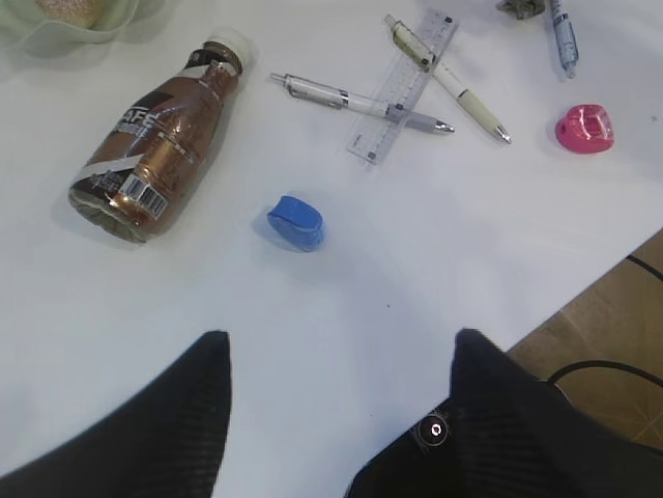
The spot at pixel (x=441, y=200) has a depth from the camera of 384 mm.
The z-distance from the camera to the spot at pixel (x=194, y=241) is 353 mm.
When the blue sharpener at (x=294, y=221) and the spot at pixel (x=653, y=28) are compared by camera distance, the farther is the spot at pixel (x=653, y=28).
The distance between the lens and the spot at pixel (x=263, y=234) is 359 mm.
